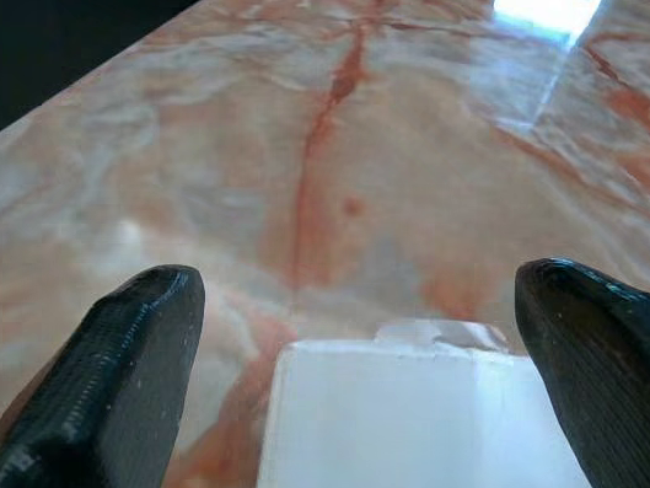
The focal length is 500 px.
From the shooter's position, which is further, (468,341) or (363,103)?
(363,103)

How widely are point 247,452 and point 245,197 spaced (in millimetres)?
121

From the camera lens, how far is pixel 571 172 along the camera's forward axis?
290mm

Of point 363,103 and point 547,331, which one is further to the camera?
point 363,103

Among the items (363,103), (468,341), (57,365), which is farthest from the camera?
(363,103)

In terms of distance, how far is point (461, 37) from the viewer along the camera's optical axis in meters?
0.422

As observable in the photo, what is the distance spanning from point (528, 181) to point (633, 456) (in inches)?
9.14

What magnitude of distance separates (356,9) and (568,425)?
0.426 m

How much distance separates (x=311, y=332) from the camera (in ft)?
0.593

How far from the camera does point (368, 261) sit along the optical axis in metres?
0.213

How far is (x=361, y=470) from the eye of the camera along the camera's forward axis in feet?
0.464

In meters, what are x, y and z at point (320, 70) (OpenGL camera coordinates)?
(-0.003, 0.119, -0.340)

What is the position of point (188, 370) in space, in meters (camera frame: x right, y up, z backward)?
(-0.026, -0.024, -0.095)

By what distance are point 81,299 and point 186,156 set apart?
97 mm

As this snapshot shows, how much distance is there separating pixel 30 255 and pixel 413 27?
35.6 centimetres

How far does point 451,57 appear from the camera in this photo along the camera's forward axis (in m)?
0.386

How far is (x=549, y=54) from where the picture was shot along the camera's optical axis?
42.8cm

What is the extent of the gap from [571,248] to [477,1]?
0.367 metres

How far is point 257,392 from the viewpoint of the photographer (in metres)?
0.159

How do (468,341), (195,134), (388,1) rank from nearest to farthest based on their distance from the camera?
(468,341) < (195,134) < (388,1)

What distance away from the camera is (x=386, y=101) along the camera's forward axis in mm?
321

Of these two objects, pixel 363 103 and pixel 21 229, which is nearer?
pixel 21 229

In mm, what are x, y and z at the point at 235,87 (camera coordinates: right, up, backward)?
(-55, 97, -305)
